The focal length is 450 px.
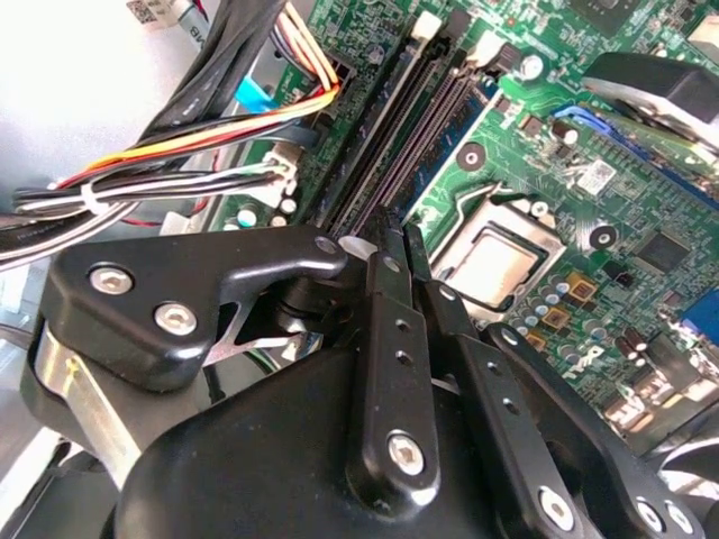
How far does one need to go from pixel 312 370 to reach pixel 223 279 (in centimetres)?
2.6

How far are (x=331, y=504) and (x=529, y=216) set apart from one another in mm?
162

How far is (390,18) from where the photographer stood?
15.6 cm

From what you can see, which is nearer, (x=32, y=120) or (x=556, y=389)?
(x=556, y=389)

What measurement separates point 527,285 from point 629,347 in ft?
0.225

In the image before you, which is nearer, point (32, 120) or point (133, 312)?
point (133, 312)

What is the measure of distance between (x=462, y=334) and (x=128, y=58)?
165 millimetres

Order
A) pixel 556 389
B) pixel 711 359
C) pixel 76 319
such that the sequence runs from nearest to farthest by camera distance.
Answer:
1. pixel 76 319
2. pixel 556 389
3. pixel 711 359

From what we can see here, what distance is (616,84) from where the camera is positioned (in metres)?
0.124

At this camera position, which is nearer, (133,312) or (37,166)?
(133,312)

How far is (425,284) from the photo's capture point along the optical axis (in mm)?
133

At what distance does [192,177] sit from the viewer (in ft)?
0.446

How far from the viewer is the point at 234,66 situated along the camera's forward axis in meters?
0.119

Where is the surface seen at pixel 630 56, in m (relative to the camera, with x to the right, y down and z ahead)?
(0.077, -0.059, 0.124)

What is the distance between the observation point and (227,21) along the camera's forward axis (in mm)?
104

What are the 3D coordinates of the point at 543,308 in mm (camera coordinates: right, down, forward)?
(89, 20, 213)

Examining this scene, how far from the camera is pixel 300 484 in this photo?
62 millimetres

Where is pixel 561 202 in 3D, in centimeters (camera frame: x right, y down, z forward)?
(8.8, -2.7, 19.2)

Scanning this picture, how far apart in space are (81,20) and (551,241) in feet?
0.690

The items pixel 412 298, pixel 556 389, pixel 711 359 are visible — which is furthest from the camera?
pixel 711 359

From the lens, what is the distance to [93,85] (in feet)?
0.585

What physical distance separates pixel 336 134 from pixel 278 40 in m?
0.056

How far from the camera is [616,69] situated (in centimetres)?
12.6
